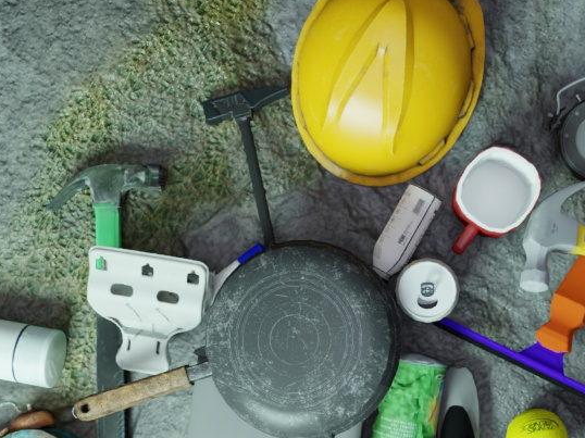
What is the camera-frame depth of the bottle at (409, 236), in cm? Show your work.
Opposite edges: (426, 190), (379, 274)
Actual size across the line of sight ~ 10.4 cm
Apparent size = sqrt((426 - 379)**2 + (274 - 190)**2) = 96 px
Focal length ~ 1000 px
Distance = focal length * actual size / apparent size = 1000 * 10.4 / 96 = 108.3 cm
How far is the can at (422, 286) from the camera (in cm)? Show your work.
Opposite edges: (426, 258), (426, 323)
Actual size across the line of sight ~ 6.7 cm
Apparent size = 323 - 258 = 65 px
Distance = focal length * actual size / apparent size = 1000 * 6.7 / 65 = 103.1 cm
